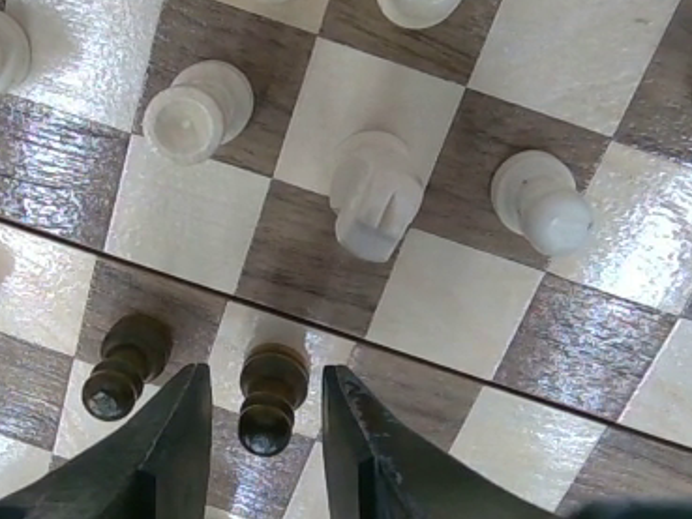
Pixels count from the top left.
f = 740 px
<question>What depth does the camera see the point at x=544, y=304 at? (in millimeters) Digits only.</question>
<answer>163</answer>
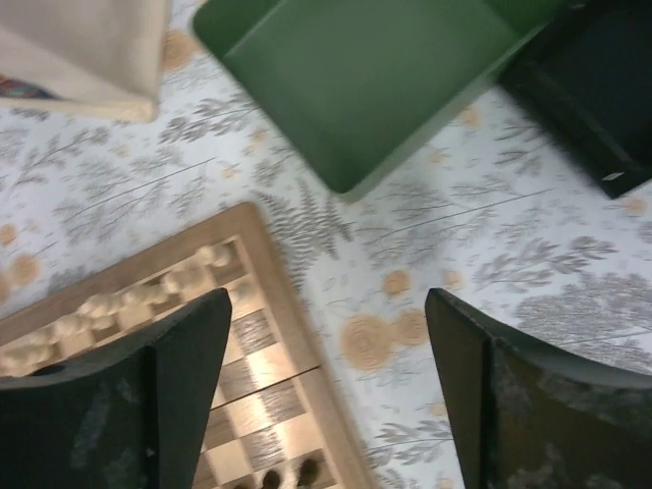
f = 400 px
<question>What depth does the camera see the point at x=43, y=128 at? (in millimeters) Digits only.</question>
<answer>381</answer>
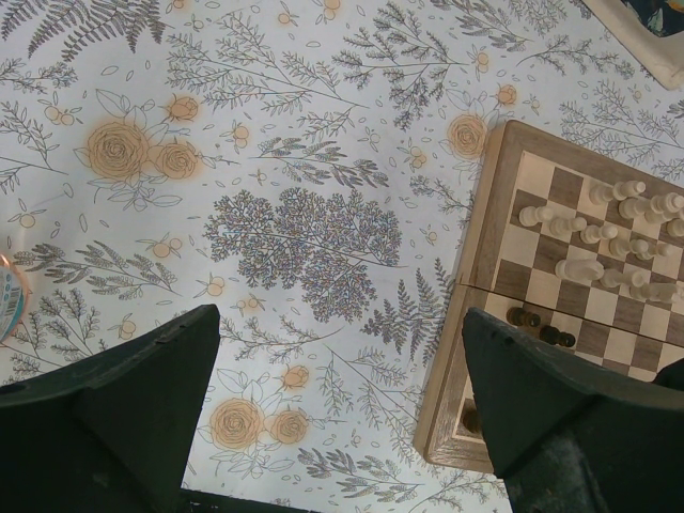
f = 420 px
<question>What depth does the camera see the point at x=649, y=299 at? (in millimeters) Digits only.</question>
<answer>372</answer>
